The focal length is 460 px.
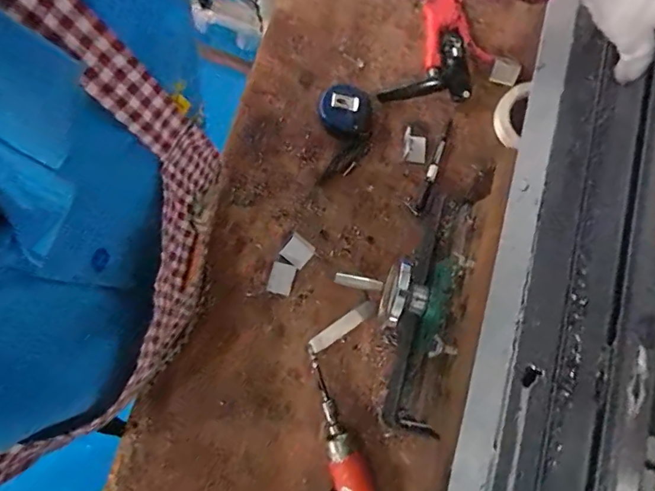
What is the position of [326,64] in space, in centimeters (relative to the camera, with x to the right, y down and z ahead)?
(-0.2, -25.8, 65.6)

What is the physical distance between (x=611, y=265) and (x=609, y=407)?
0.13 meters

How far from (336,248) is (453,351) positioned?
0.20m

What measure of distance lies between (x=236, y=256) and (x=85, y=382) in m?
0.34

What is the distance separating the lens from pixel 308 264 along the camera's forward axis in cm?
60.9

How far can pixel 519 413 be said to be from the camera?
1.341 ft

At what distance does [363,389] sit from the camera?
1.918 ft

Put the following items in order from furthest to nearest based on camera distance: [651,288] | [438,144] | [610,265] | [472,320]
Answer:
[438,144] > [472,320] > [610,265] > [651,288]

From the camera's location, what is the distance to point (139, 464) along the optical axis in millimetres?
553

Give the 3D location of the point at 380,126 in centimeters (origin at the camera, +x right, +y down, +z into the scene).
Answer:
(7.3, -16.5, 63.9)

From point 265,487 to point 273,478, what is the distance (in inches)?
0.56

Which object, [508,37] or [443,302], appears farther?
[508,37]

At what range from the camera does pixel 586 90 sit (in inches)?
18.62

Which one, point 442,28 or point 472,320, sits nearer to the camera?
point 472,320

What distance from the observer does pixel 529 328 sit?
0.43 meters

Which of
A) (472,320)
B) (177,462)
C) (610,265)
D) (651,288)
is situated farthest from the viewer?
(177,462)

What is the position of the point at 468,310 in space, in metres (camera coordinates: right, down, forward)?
(0.153, 0.071, 0.500)

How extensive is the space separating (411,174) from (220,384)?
1.231 ft

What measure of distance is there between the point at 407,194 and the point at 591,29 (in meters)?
0.27

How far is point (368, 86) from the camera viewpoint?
0.65 meters

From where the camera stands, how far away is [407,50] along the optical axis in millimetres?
663

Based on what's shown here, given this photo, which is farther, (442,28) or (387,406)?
(442,28)

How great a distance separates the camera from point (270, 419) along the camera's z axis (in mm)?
579
